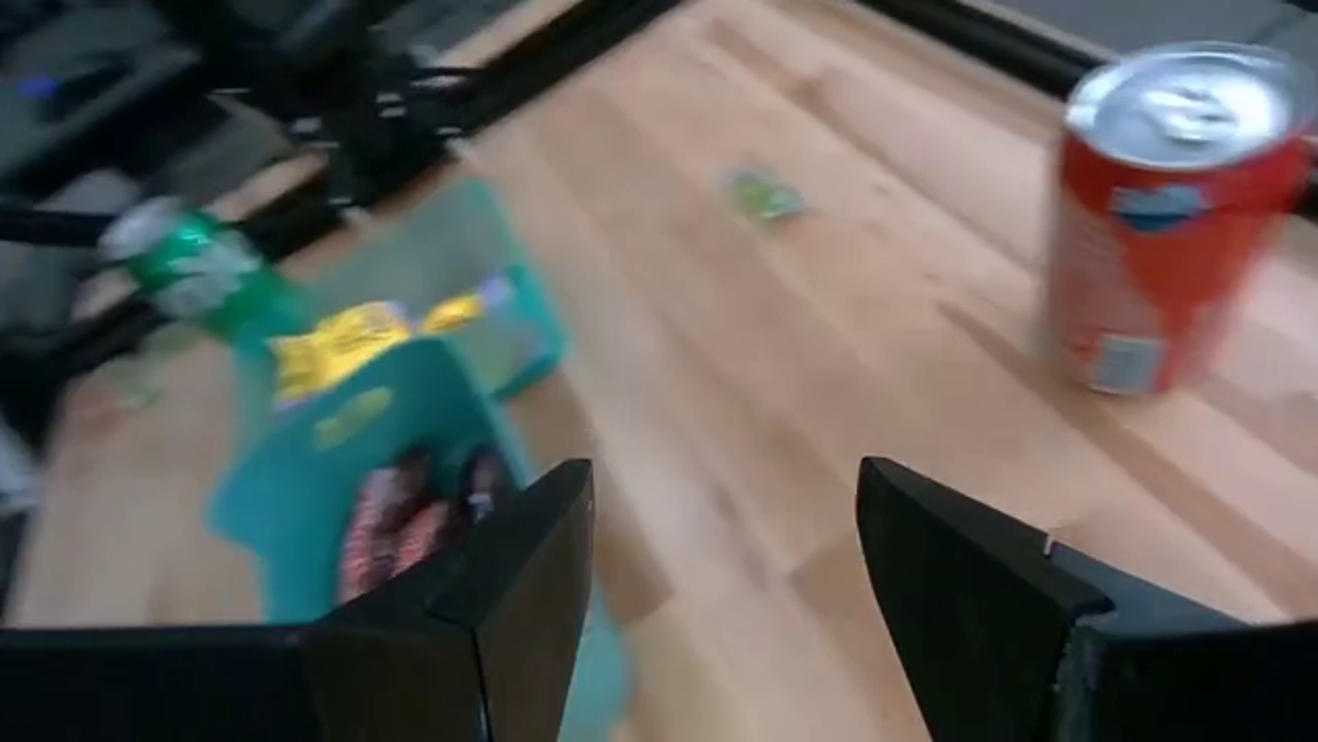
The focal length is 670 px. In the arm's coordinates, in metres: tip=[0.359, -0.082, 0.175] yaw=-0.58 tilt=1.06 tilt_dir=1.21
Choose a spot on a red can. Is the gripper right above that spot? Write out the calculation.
Red can: at (1183, 167)
Where the gripper would land: (876, 709)
Offset right in the image: about 0.119 m
Offset up in the image: about 0.107 m
Image right, in the arm's axes = (cos(yaw), sin(yaw)) = (cos(-0.58), sin(-0.58)) = (0.836, -0.548)
Image up, in the arm's axes = (-sin(yaw), cos(yaw)) = (0.548, 0.836)
Move = offset right * image right + offset up * image up = 0.119 * (0.836, -0.548) + 0.107 * (0.548, 0.836) = (0.158, 0.024) m
Target = tip + move = (0.359, -0.082) + (0.158, 0.024) = (0.517, -0.058) m
Distance to move = sqrt(0.158^2 + 0.024^2) = 0.160 m
Lined up (within 0.02 m)? 0.160 >= 0.02, so no
